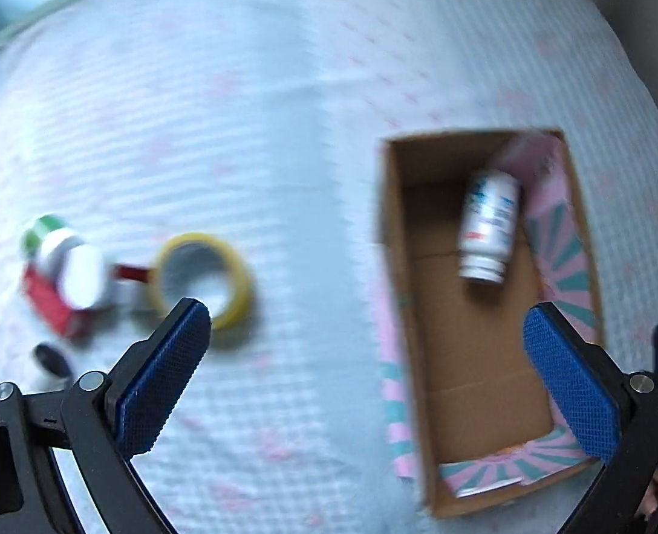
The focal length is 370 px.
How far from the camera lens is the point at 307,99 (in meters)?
0.392

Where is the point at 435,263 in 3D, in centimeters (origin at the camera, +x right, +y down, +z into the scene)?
(10.4, -0.2, 36.0)

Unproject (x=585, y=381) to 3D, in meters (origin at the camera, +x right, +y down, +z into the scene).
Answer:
(0.060, 0.031, 0.072)

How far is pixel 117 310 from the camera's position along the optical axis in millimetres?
382

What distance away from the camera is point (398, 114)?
1.259ft

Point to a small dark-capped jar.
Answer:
(51, 360)

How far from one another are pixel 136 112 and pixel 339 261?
1.055ft

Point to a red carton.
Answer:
[47,307]

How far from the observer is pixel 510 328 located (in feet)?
1.138

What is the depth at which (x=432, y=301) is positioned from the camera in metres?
0.357

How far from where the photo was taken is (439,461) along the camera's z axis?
335 millimetres

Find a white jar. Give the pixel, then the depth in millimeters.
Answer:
(81,276), 349 millimeters

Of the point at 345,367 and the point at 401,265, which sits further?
the point at 345,367

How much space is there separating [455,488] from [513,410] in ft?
0.357

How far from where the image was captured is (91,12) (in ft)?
1.419

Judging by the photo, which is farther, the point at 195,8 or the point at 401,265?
the point at 195,8

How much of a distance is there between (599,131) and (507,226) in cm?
22.7

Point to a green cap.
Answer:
[41, 229]

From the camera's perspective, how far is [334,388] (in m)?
0.361

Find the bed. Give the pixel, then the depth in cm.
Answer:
(247, 99), 39.7 cm

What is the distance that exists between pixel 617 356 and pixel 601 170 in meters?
0.231

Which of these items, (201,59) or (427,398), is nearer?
(427,398)
